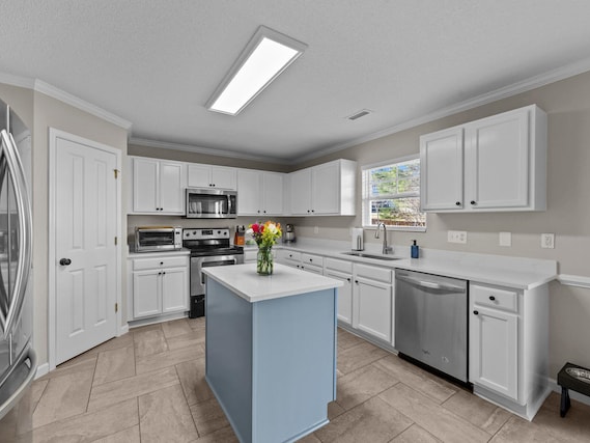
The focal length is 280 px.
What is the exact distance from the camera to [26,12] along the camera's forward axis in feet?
5.02

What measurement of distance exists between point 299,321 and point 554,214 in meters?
2.25

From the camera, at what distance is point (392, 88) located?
2.57 metres

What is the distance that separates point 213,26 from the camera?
1692 mm

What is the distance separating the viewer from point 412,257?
3.28 metres

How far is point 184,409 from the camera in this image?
1.98m

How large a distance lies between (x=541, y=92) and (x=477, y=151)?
667mm

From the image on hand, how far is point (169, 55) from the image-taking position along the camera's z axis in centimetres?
197

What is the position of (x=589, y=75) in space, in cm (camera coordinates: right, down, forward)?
(221, -110, 223)

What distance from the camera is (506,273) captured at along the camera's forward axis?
7.89ft

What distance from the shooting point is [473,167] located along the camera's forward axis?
2544 mm

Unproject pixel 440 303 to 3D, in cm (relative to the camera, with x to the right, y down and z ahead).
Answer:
(123, 70, 246)

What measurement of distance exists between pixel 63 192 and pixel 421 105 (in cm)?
366

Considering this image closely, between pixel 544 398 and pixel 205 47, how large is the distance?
3630 millimetres

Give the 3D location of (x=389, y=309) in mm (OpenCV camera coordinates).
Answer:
(949, 896, 2887)

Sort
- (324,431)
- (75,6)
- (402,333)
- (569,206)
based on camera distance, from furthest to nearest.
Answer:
(402,333)
(569,206)
(324,431)
(75,6)

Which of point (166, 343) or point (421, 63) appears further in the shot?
point (166, 343)

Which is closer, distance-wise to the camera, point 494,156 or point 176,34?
point 176,34

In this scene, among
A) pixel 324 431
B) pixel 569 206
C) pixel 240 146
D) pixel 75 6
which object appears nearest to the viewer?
pixel 75 6

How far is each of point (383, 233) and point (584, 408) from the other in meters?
2.20

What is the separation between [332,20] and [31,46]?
6.71 ft

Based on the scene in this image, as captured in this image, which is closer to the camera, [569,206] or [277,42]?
[277,42]

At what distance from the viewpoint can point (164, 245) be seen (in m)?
3.79
